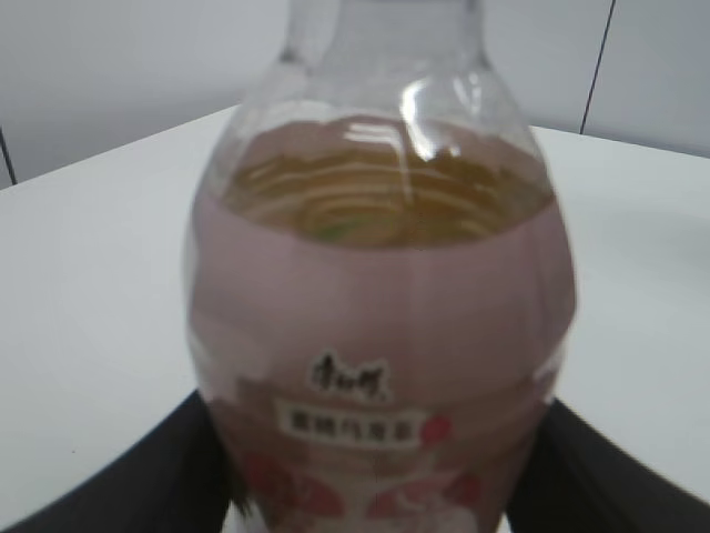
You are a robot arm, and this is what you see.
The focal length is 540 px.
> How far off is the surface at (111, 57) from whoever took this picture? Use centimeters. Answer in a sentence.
Relative to the camera, the surface at (111, 57) sits at a depth of 46.1 cm.
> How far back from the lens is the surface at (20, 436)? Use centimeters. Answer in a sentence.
In this image, the depth of the surface at (20, 436) is roughly 17.6 cm.
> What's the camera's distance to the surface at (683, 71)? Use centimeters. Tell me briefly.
The depth of the surface at (683, 71) is 49.7 cm.
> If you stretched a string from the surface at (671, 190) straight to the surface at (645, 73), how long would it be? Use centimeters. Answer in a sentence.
The actual distance between the surface at (671, 190) and the surface at (645, 73) is close to 12.9 cm.
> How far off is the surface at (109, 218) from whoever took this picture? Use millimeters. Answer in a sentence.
In this image, the depth of the surface at (109, 218) is roughly 301 mm.
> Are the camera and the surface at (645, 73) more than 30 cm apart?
yes
